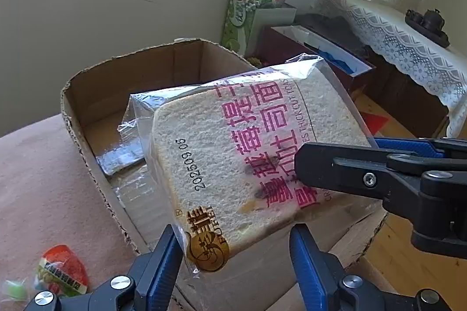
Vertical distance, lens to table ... 7.5 inches.
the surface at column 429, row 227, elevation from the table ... 5.9 inches.
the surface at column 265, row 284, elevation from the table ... 0.0 inches.
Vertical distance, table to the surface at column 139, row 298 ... 4.2 inches.
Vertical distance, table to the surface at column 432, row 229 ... 5.9 inches.
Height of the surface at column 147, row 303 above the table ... 4.2 inches.
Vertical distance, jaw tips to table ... 2.8 inches.
